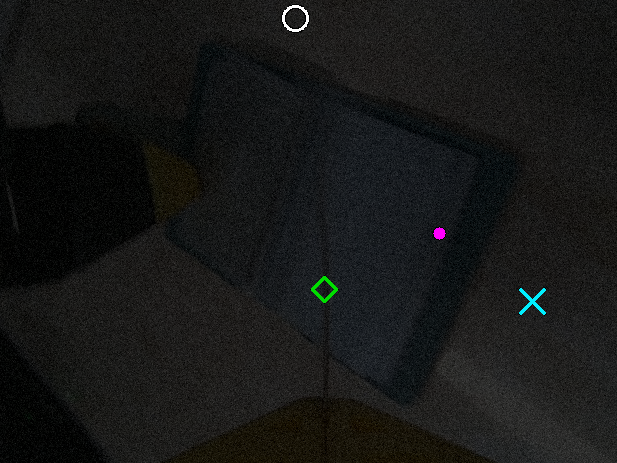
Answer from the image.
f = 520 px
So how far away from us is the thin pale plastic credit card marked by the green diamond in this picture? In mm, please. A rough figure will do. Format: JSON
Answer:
{"answer_mm": 220}
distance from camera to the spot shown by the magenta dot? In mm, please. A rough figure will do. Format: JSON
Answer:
{"answer_mm": 191}
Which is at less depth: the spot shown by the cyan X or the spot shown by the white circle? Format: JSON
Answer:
{"answer": "spot shown by the cyan X"}
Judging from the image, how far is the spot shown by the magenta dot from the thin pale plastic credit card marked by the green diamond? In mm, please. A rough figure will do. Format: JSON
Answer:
{"answer_mm": 56}
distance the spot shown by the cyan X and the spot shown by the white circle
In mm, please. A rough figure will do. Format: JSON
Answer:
{"answer_mm": 148}
